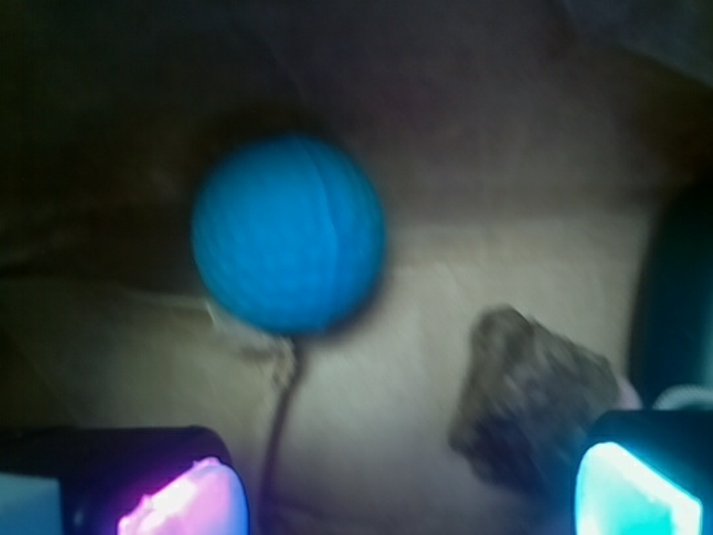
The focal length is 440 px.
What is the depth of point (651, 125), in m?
0.097
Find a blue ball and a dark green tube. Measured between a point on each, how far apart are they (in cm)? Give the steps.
Blue ball: pixel (289, 235), depth ~ 8.4 cm
Dark green tube: pixel (703, 290), depth ~ 9.4 cm
Offset in the image plane ~ 9.0 cm
Depth offset = 9.4 - 8.4 = 1.0 cm
Total distance = sqrt(offset in the image plane**2 + depth offset**2) = sqrt(9.0**2 + 1.0**2) = 9.1 cm
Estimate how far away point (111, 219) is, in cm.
10.8
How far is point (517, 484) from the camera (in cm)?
9.2
